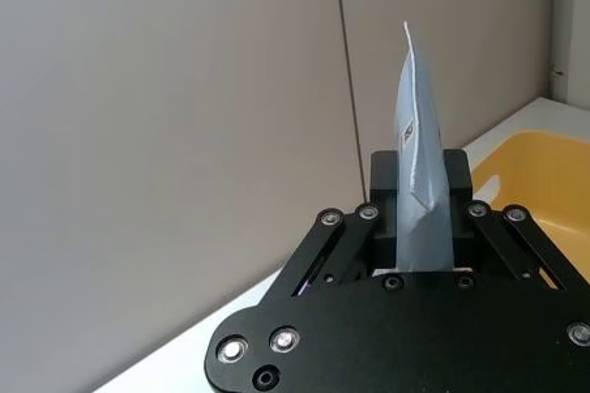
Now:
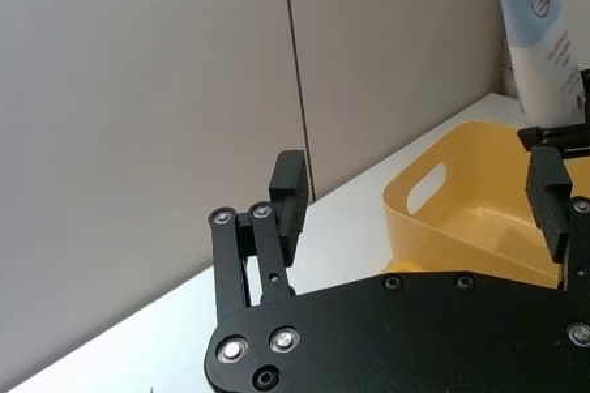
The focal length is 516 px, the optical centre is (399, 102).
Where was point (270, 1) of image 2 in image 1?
[324, 17]
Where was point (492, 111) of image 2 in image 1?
[544, 120]
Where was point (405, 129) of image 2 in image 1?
[453, 137]
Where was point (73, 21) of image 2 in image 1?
[143, 45]
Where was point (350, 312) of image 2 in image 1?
on the gripper
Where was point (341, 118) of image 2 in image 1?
[391, 127]
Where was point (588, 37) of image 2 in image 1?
out of view
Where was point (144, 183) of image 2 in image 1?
[207, 197]
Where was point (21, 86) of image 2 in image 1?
[97, 110]
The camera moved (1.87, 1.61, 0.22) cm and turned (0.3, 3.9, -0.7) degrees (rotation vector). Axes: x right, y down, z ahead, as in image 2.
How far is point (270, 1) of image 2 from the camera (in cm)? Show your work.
Same point in image 1: (324, 17)
Lens distortion: small
Without the rotation = (324, 17) rotated by (-0.3, -3.9, 0.7) degrees = (289, 18)
Disparity in x = 289 − 270 = 19 px
Pixels from centre = 289 − 399 = -110 px
Depth = (focal length × move right − pixels from centre × move ahead) ÷ disparity = (516 × 1.87 − (-110) × 0.22) ÷ 19 = (964.92 − (-24.2)) ÷ 19 = 989.12 ÷ 19 = 52.1 cm
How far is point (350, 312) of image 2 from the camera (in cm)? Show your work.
Same point in image 1: it moves with the camera, so can't triangulate
Estimated depth ≈ 11.4 cm
